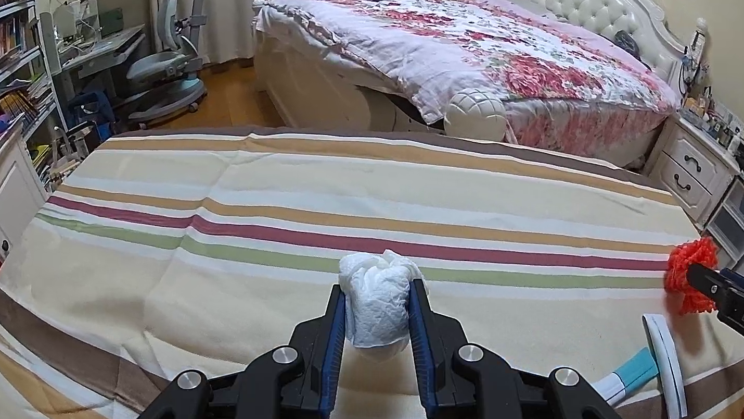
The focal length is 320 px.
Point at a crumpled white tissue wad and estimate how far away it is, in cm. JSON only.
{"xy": [376, 313], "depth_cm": 11.0}
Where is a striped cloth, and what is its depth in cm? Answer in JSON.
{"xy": [268, 198], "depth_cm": 24.0}
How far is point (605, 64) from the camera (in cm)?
102.9
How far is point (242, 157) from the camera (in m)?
0.279
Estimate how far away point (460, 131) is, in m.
0.426
